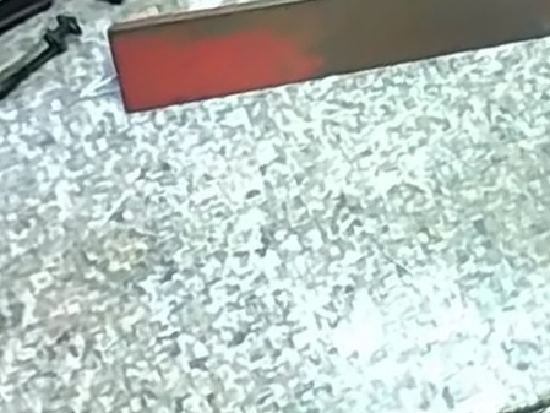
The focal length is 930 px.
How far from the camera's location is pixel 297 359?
358 millimetres

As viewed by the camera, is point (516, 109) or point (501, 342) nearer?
point (501, 342)

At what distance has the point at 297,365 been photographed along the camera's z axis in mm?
356

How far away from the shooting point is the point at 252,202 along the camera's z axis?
0.39 metres

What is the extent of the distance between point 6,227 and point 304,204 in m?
0.12

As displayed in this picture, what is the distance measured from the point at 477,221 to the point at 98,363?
0.16 meters

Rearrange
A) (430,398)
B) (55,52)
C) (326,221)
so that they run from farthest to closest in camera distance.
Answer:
(55,52) → (326,221) → (430,398)

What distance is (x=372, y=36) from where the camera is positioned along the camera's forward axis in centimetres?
42.1

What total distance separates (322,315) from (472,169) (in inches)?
3.57

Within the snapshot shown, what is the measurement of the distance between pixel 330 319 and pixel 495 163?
99mm

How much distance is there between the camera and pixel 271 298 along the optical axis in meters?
0.37

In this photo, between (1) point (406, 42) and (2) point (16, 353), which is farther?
(1) point (406, 42)

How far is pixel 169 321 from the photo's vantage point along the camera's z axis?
1.215 feet

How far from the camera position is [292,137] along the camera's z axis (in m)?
0.41

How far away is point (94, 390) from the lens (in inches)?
14.19

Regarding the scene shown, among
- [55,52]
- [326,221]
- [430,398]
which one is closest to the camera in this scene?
[430,398]

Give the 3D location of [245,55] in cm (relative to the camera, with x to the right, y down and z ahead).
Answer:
(-1.3, -6.6, 41.6)

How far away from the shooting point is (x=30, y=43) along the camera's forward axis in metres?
0.44

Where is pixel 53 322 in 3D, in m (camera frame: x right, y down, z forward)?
(-0.082, 0.043, 0.375)

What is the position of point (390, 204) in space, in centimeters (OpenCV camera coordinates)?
(4.8, -0.1, 38.6)

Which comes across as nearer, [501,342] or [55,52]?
[501,342]

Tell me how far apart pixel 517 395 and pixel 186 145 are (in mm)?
173
